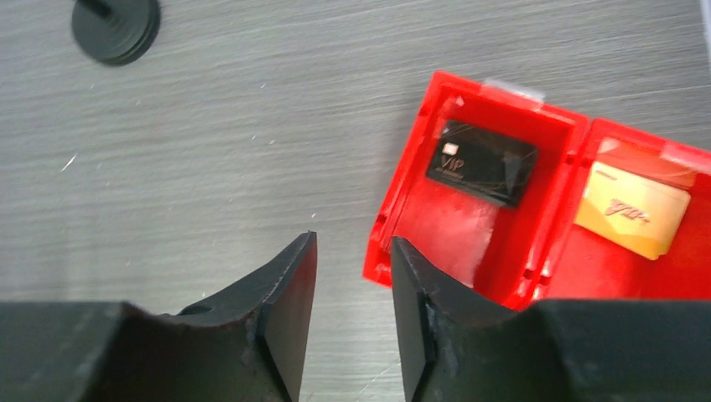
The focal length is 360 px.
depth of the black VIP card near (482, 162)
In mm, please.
Maybe 334 mm.
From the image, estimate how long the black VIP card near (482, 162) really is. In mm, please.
Looks like 87 mm.
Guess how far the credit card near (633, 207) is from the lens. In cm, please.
It's about 30.4 cm away.
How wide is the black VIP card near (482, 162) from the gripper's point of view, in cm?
Maybe 5.9 cm.
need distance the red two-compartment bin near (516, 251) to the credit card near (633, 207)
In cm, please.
Somewhere around 11.1 cm.
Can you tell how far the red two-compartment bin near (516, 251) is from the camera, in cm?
29.3 cm from the camera.
